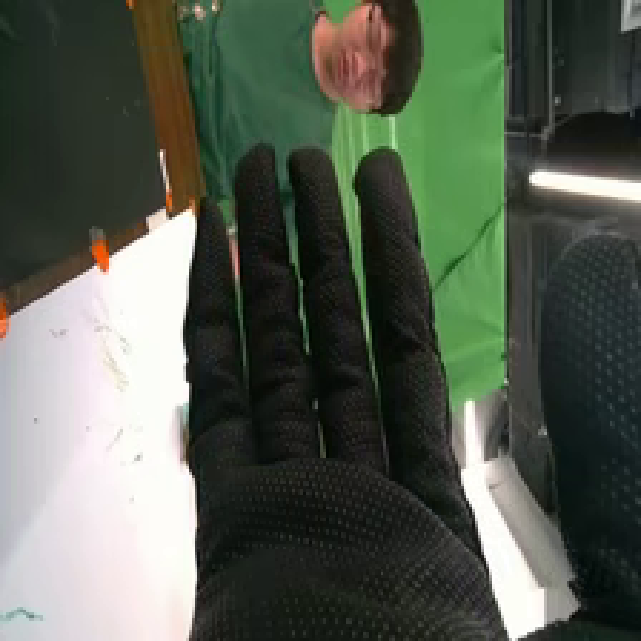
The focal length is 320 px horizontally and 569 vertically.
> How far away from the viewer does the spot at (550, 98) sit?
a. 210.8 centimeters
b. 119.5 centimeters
a
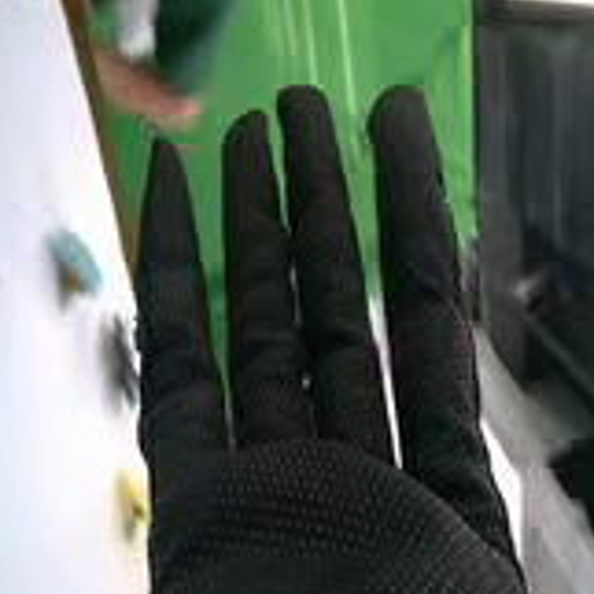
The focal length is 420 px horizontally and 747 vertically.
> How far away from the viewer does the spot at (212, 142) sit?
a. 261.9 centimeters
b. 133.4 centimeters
b
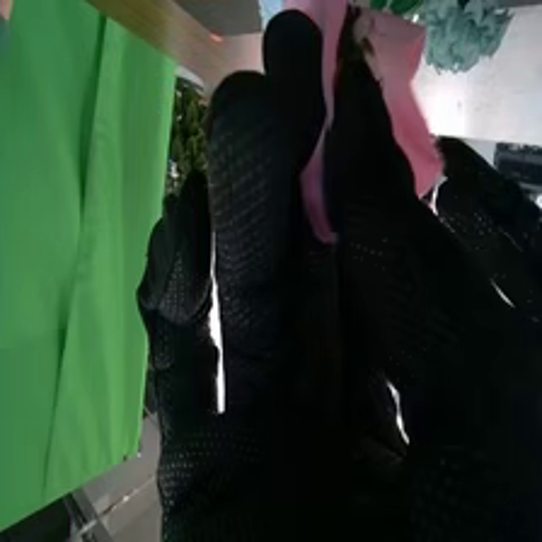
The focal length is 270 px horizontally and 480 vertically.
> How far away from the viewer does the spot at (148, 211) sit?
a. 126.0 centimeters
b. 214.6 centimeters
a
